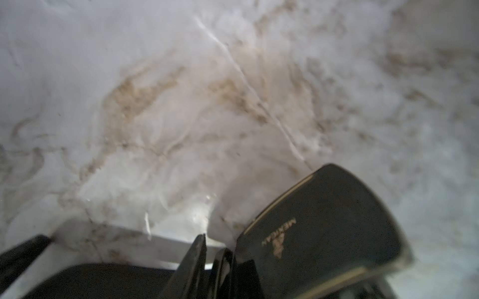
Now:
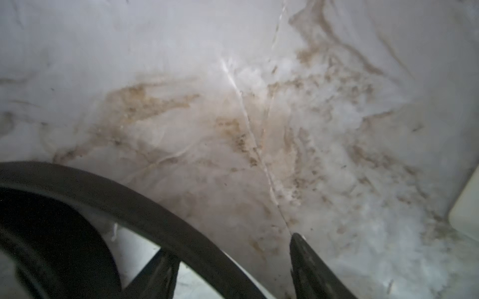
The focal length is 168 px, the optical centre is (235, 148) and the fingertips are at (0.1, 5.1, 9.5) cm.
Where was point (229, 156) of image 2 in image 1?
[233, 122]
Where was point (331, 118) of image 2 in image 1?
[346, 31]
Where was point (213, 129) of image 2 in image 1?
[208, 98]
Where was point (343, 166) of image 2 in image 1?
[378, 86]
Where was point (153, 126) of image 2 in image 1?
[150, 117]
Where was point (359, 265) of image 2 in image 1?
[434, 207]
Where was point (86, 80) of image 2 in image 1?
[82, 94]
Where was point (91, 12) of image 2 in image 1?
[63, 24]
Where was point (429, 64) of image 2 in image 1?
out of view
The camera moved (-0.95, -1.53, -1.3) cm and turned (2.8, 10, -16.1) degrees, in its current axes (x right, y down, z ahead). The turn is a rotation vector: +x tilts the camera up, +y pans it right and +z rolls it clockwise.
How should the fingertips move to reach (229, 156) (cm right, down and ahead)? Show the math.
Same point in image 1: (233, 122)
Lens distortion: small
With the camera's turn undone = (233, 122) rotated by (-2.8, -10, 16.1) degrees = (210, 126)
Disparity in y = 126 − 156 = -30 px
Pixels from centre = 126 − 148 = -22 px
Depth = (focal length × move down − pixels from centre × move ahead) ÷ disparity = (168 × (-1.53) − (-22) × (-1.3)) ÷ (-30) = (-257.04 − 28.6) ÷ (-30) = -285.64 ÷ (-30) = 9.5 cm
Right of the camera = (x − centre x) × depth ÷ focal length = (229 − 235) × 9.5 ÷ 168 = -0.3 cm
Down from the camera = (y − centre y) × depth ÷ focal length = (156 − 148) × 9.5 ÷ 168 = 0.5 cm
Offset = (right, down, depth) − fingertips = (-0.3, 0.5, 9.5) − (0.1, 5.1, 9.5) = (-0.4, -4.6, 0.0) cm
Between the fingers? no
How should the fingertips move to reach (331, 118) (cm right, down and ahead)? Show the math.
Same point in image 1: (346, 31)
Lens distortion: small
With the camera's turn undone = (346, 31) rotated by (-2.8, -10, 16.1) degrees = (328, 80)
Disparity in y = 80 − 118 = -38 px
Pixels from centre = 80 − 148 = -68 px
Depth = (focal length × move down − pixels from centre × move ahead) ÷ disparity = (168 × (-1.53) − (-68) × (-1.3)) ÷ (-38) = (-257.04 − 88.4) ÷ (-38) = -345.44 ÷ (-38) = 9.1 cm
Right of the camera = (x − centre x) × depth ÷ focal length = (331 − 235) × 9.1 ÷ 168 = 5.2 cm
Down from the camera = (y − centre y) × depth ÷ focal length = (118 − 148) × 9.1 ÷ 168 = -1.6 cm
Offset = (right, down, depth) − fingertips = (5.2, -1.6, 9.1) − (0.1, 5.1, 9.5) = (5.1, -6.7, -0.4) cm
Between the fingers? no
